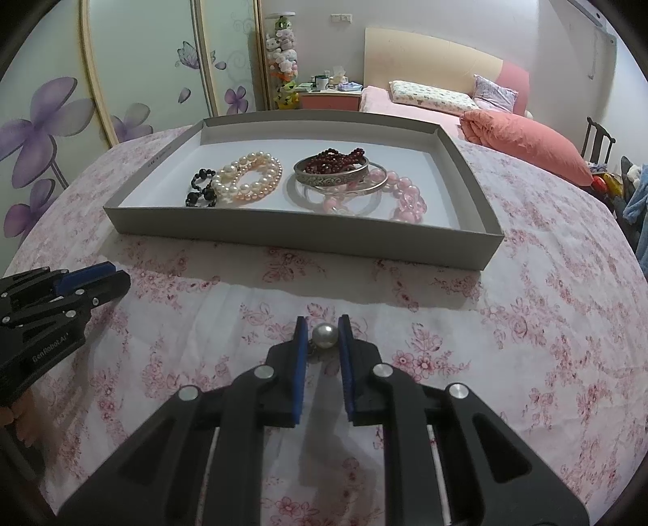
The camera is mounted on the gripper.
What's the camera's distance to the silver pearl bead @ (325, 336)?
=> Looks like 120 millimetres.
What's the camera's distance to pixel (367, 230)?
=> Looks like 138 millimetres.
What's the camera's distance to pixel (285, 151)?
=> Looks like 260 millimetres.
What's the camera's distance to pixel (485, 389)?
=> Looks like 100 millimetres.
What's the camera's distance to pixel (268, 125)?
=> Looks like 286 millimetres.
What's the camera's distance to pixel (391, 204)?
=> Looks like 193 millimetres.
Of pixel (465, 322) and pixel (417, 148), which one is farther from the camera?
=> Probably pixel (417, 148).
Let me check the distance from the silver pearl bead @ (325, 336) to pixel (367, 230).
=> Around 63 millimetres, point to point.
